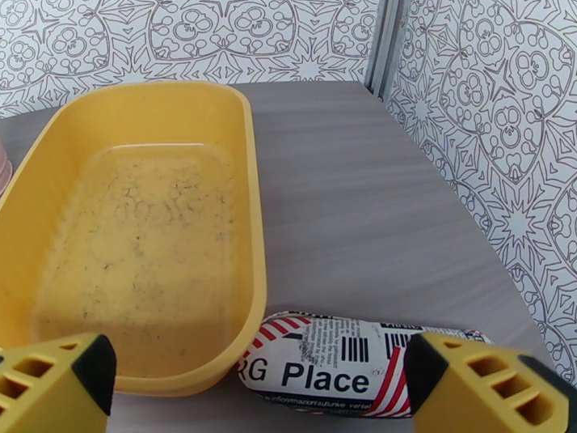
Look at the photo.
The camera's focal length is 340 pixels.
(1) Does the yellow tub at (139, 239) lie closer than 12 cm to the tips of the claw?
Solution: no
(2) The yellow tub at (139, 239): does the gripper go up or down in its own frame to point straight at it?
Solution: down
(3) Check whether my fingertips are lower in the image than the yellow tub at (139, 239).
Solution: yes
